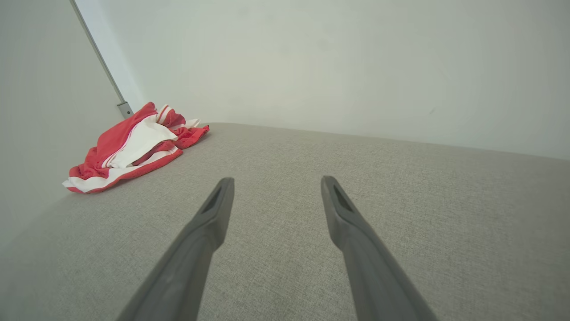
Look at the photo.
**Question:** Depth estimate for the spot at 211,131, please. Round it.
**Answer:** 53 cm

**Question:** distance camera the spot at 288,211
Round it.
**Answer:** 25 cm

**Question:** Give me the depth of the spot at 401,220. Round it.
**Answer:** 21 cm

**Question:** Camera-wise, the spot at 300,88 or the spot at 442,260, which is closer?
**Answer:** the spot at 442,260

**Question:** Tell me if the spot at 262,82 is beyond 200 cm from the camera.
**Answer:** no

